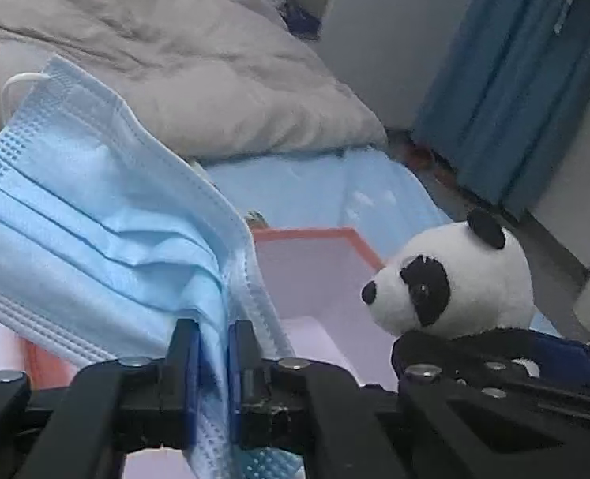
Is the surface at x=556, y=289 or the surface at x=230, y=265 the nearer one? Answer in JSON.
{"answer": "surface at x=230, y=265"}

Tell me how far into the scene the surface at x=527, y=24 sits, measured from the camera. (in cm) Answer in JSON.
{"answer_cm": 212}

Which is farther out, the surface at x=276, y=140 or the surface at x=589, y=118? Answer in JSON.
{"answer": "surface at x=589, y=118"}

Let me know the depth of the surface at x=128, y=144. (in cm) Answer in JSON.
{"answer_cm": 17}

